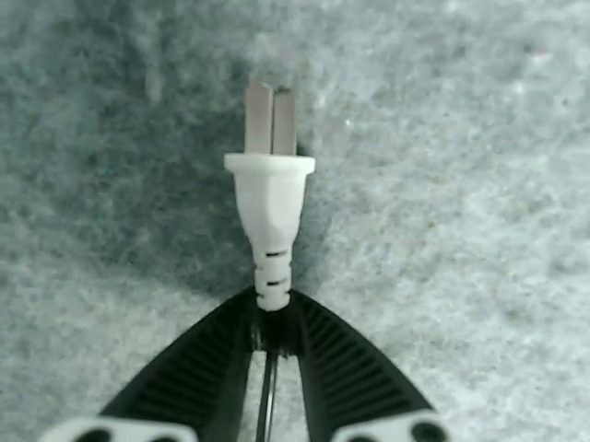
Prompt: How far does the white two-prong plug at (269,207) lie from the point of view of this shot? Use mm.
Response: 93 millimeters.

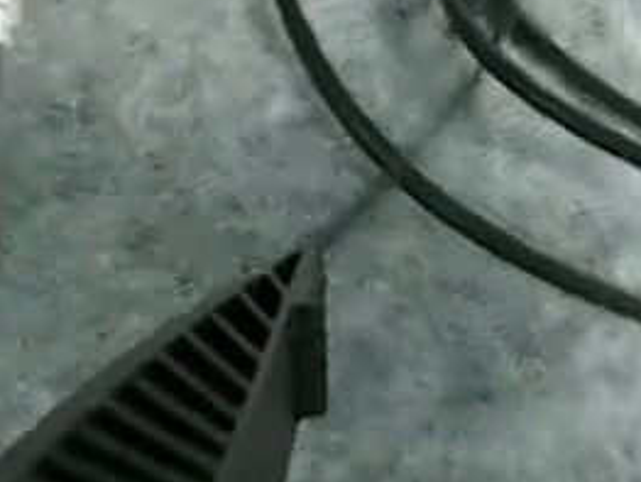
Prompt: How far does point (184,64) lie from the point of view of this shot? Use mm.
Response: 200 millimeters.

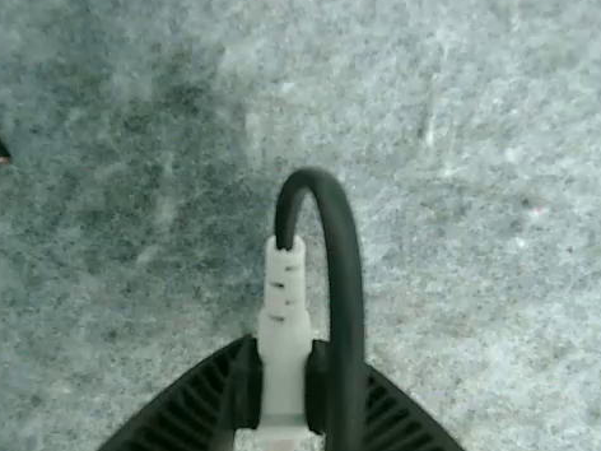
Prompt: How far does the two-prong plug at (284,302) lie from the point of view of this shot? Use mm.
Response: 121 millimeters.

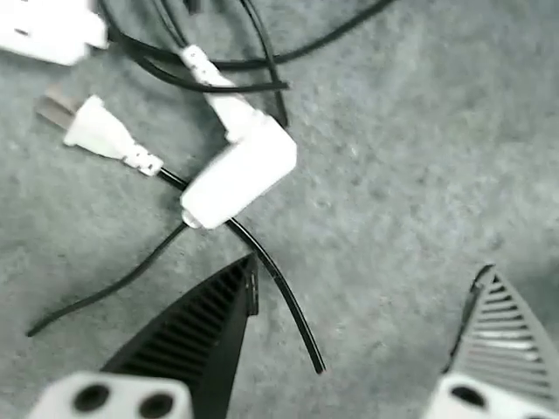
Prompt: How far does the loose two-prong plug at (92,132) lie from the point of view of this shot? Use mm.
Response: 170 millimeters.

